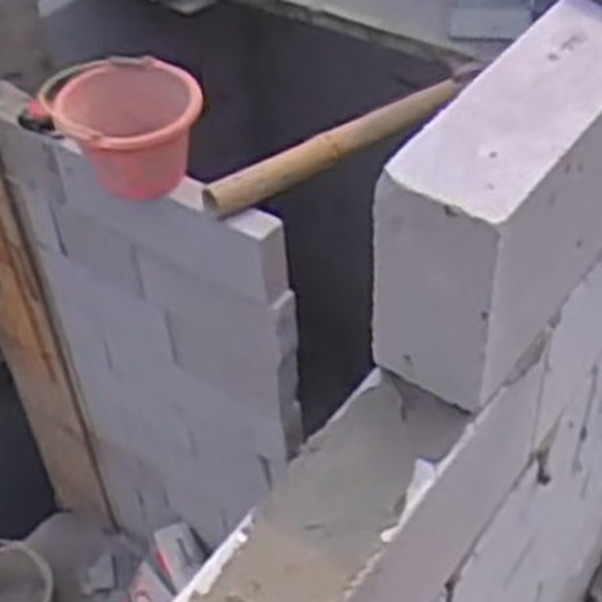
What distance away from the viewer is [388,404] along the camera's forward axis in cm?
86.6

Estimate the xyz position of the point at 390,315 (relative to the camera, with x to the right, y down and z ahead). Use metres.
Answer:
(0.070, 0.011, 0.829)

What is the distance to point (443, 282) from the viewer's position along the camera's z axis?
773 millimetres

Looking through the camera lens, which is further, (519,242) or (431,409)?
(431,409)

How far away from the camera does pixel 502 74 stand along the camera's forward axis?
820 mm

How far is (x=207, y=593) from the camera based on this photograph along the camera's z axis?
0.76 meters

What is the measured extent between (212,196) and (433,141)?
172.1 centimetres

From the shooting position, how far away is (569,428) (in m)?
1.17

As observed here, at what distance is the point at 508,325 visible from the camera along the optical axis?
81.9 centimetres

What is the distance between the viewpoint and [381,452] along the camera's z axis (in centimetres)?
82.7

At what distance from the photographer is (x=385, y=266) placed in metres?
0.79

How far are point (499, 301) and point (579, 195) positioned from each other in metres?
0.13

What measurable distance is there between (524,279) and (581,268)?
0.16 meters

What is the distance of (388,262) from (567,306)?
249 mm

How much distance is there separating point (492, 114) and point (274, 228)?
1.71 meters

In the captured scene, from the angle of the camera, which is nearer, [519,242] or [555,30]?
[519,242]

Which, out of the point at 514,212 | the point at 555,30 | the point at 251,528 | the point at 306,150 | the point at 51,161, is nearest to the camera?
the point at 514,212

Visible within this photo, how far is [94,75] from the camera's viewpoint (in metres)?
2.48

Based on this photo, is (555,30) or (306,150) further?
(306,150)

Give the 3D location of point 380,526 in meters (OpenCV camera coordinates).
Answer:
(0.058, 0.163, 0.789)

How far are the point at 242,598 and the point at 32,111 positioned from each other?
7.555 feet

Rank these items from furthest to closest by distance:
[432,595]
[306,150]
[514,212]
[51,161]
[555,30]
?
[51,161]
[306,150]
[432,595]
[555,30]
[514,212]

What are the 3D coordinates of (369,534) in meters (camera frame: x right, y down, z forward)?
(0.050, 0.168, 0.785)
